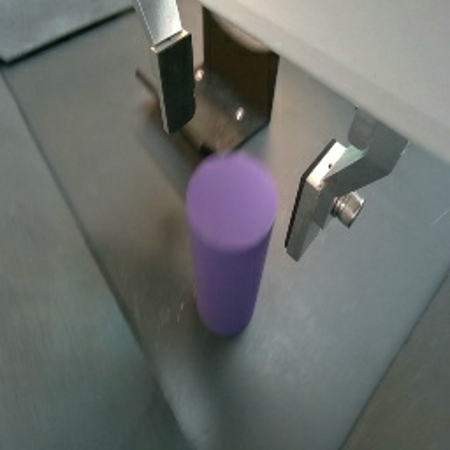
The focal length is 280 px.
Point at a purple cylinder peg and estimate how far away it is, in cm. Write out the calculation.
Position in the image: (232, 197)
Endpoints: (192, 244), (268, 244)
Apparent span = 268 - 192 = 76 px
True span ≈ 4.2 cm
Distance from the camera = focal length × true span / apparent span = 280 × 4.2 / 76 = 15.5 cm
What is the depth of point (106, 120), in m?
0.330
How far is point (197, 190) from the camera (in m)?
0.153
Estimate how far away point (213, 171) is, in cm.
15.9
